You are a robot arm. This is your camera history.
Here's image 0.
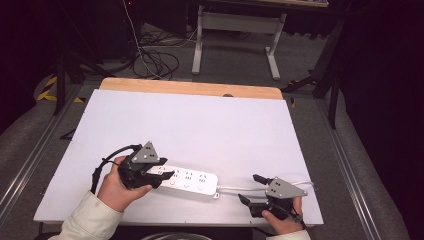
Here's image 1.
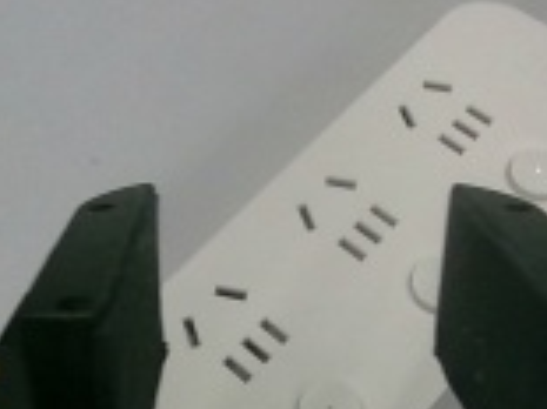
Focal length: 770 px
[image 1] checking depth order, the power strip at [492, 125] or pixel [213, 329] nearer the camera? Pixel [213, 329].
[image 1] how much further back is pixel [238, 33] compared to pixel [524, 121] 5.9 cm.
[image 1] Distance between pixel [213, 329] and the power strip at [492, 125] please 9.4 cm.
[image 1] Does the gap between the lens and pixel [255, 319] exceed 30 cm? No.
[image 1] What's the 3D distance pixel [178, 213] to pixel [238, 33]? 7.4 cm.
